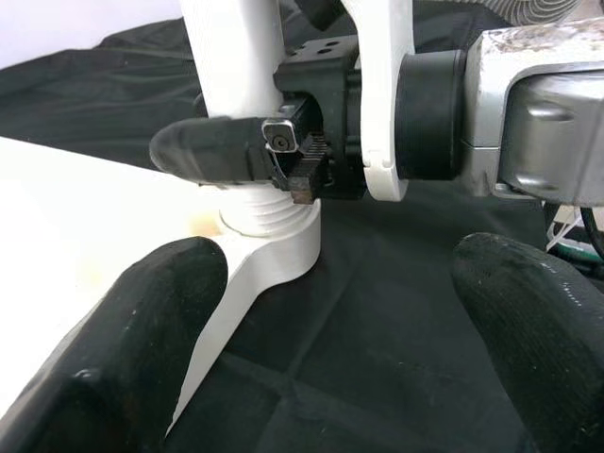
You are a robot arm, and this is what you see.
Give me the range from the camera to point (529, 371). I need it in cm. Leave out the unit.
6.9
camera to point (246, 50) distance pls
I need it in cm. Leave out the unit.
14.5
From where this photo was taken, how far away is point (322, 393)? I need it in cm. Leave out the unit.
18.0
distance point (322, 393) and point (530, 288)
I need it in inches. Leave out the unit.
5.2
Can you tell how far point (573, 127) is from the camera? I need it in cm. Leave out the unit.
10.3
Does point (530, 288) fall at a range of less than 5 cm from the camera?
no
